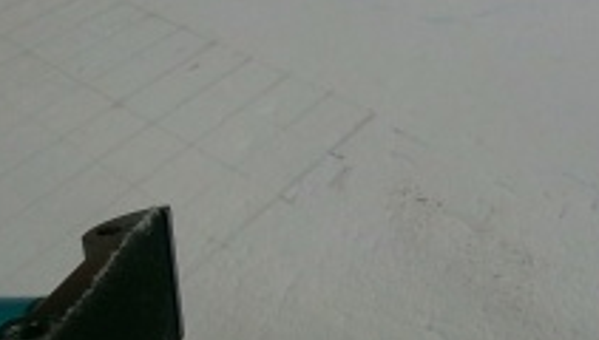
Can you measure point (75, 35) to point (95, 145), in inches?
approx 3.0 inches
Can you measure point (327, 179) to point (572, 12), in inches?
approx 5.4 inches
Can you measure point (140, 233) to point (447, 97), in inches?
approx 5.9 inches
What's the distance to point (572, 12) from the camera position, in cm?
Approximately 24.9 centimetres.
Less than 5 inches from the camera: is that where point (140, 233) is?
Yes.
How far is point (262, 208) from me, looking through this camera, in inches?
I'd say 7.2 inches.
